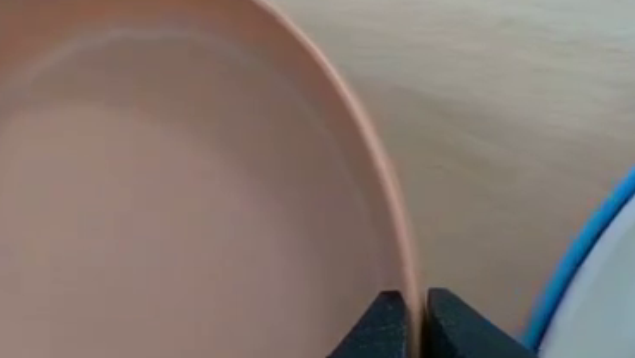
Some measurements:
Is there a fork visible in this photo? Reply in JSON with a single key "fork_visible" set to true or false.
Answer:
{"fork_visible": false}
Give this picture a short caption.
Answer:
Gripper grasping a pink dish's rim
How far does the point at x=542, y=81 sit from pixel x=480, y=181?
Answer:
approximately 3.1 cm
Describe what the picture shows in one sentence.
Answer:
A close-up view shows a large peach-pink plate or bowl with dark gripper fingers at its rim, on a light wood-like surface next to a white item with a blue edge.
